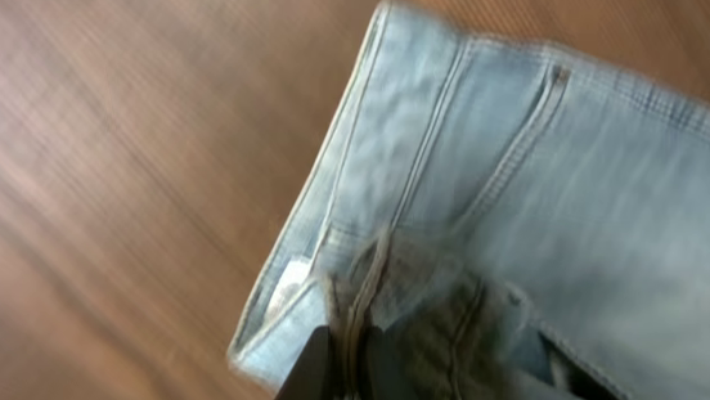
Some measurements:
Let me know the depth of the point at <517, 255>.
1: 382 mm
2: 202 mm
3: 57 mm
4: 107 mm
2
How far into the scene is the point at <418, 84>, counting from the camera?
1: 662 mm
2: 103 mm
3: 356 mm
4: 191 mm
4
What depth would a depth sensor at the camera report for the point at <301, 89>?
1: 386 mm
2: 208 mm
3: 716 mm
2
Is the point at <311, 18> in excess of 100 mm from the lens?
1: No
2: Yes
2
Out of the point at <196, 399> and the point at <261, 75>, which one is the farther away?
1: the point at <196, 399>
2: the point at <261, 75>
1
